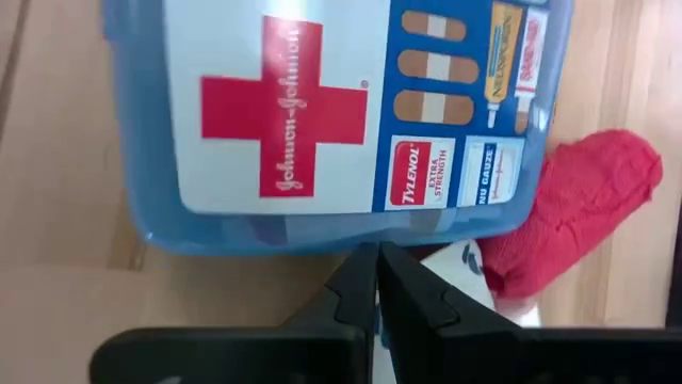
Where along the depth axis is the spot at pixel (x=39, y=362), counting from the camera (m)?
Roughly 0.115 meters from the viewpoint.
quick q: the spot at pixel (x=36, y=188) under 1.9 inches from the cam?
no
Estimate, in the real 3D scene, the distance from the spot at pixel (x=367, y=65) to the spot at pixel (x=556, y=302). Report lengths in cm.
About 17.2 centimeters.
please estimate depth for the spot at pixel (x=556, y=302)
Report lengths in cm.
Close to 18.8 centimeters.
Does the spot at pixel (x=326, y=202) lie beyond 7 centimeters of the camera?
yes
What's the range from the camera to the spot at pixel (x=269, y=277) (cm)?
Close to 14.1 centimeters.
